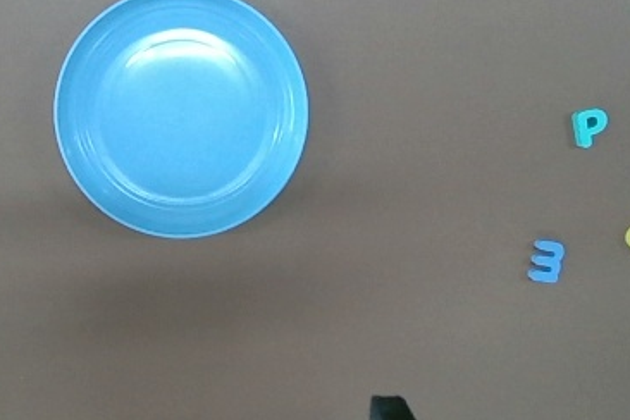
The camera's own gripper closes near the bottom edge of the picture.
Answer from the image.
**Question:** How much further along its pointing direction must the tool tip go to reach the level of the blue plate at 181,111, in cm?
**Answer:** 38.1 centimeters

